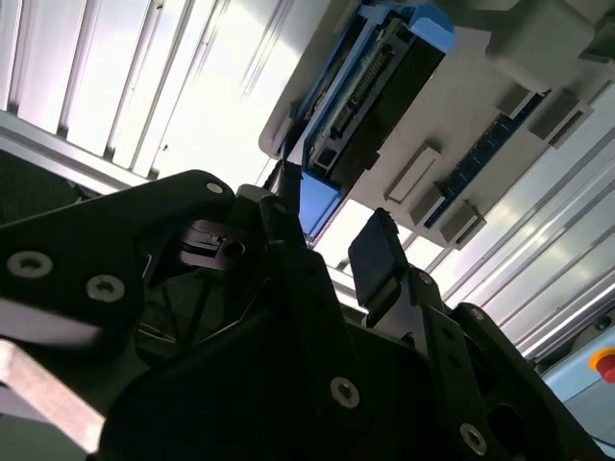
Of the point at x=188, y=55 and the point at x=312, y=367, which has the smaller depth? Answer in a sentence.
The point at x=312, y=367 is closest.
Nearer to camera: the point at x=176, y=32, or the point at x=402, y=302? Tell me briefly.
The point at x=402, y=302, by the look of it.
Depth reading at the point at x=124, y=56? Answer in a sentence.
It's about 28.7 centimeters away.
Does the point at x=285, y=56 fall at a range of less than 10 centimeters from the camera?
nope
